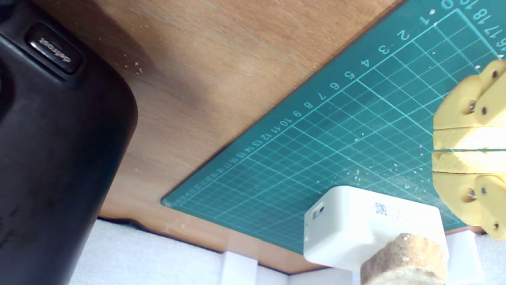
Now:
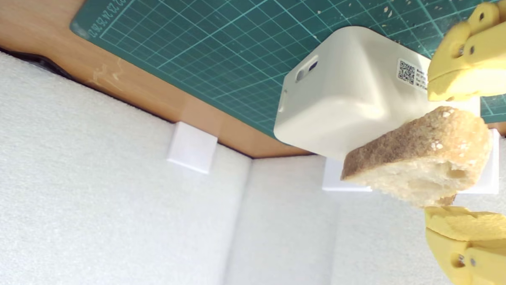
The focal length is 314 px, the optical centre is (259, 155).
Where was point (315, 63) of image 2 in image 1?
[323, 207]
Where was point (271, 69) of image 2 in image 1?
[294, 210]
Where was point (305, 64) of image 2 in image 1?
[316, 207]
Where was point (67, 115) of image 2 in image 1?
[147, 260]
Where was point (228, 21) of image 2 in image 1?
[263, 189]
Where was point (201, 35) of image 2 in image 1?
[247, 198]
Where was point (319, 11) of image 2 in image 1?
[318, 181]
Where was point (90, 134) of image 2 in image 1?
[162, 273]
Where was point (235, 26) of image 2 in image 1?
[268, 191]
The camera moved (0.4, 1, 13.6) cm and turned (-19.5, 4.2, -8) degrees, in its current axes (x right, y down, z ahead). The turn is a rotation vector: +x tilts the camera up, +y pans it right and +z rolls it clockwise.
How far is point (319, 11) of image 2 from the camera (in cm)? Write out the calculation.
In image 1: (318, 181)
Lens distortion: small
With the camera's turn undone = (318, 181) rotated by (19.5, -4.2, 8) degrees = (299, 79)
Disparity in y = 79 − 11 = 68 px
Pixels from centre = 79 − 155 = -76 px
Depth = (focal length × move down − pixels from centre × move ahead) ÷ disparity = (314 × 1 − (-76) × 13.6) ÷ 68 = (314 − (-1033.6)) ÷ 68 = 1347.6 ÷ 68 = 19.8 cm
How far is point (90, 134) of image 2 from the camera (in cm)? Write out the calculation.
In image 1: (162, 273)
Lens distortion: small
With the camera's turn undone = (162, 273) rotated by (19.5, -4.2, 8) degrees = (135, 147)
Disparity in x = 135 − 90 = 45 px
Pixels from centre = 135 − 259 = -124 px
Depth = (focal length × move right − pixels from centre × move ahead) ÷ disparity = (314 × 0.4 − (-124) × 13.6) ÷ 45 = (125.6 − (-1686.4)) ÷ 45 = 1812 ÷ 45 = 40.3 cm
